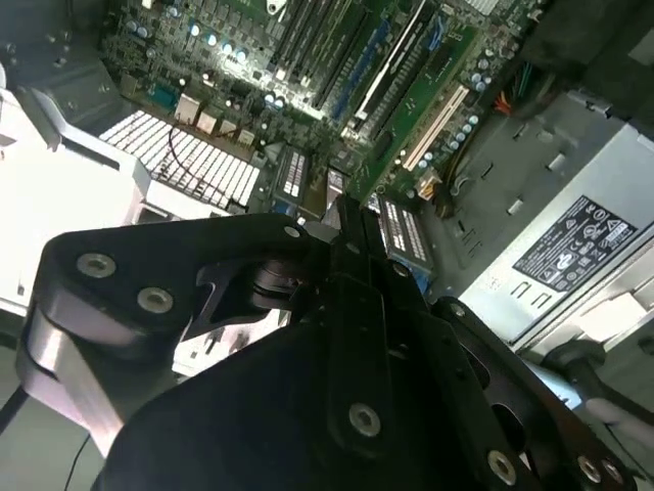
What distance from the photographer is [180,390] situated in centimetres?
6.3

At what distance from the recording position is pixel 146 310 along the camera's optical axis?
71mm

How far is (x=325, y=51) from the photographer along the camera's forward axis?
340mm

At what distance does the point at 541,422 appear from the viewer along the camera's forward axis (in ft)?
0.307

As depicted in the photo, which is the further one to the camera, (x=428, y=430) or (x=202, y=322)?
(x=202, y=322)

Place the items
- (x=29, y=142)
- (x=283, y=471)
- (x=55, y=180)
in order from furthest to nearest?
(x=55, y=180)
(x=29, y=142)
(x=283, y=471)

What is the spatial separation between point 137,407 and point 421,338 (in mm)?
60

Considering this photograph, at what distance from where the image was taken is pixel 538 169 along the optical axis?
27.7cm

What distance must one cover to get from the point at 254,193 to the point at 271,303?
0.223 m

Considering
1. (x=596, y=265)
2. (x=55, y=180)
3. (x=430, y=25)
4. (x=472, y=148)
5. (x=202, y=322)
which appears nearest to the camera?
(x=202, y=322)

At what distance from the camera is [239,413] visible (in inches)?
2.52

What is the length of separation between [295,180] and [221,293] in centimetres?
23.8

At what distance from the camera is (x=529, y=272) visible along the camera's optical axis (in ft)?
0.920

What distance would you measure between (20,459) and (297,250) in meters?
1.990

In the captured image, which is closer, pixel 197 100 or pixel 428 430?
pixel 428 430

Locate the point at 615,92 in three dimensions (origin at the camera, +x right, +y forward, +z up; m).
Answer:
(0.164, 0.226, 0.085)

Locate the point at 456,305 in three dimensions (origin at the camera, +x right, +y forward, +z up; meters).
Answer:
(0.041, 0.126, -0.020)

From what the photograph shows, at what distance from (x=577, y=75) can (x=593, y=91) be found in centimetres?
1.6

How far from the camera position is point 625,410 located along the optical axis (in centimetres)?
48.1

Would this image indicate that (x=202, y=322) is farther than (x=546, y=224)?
No

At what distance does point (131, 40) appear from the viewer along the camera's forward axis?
1.118 feet

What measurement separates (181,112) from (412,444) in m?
0.338

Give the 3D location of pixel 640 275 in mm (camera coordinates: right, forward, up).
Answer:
(381, 484, -40)
